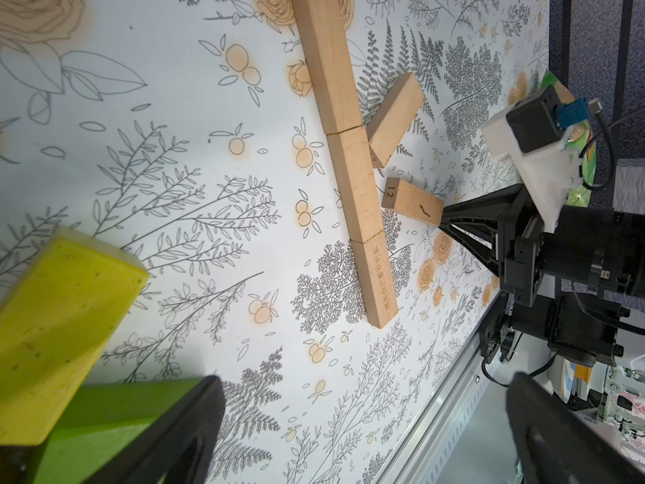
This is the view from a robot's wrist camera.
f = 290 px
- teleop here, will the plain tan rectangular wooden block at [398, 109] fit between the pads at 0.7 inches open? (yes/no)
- No.
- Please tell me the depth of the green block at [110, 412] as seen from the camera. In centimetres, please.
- Roughly 11.4 centimetres.
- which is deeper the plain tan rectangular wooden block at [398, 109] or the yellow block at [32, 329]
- The plain tan rectangular wooden block.
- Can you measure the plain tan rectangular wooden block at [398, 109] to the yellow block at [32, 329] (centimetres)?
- Roughly 22.0 centimetres.
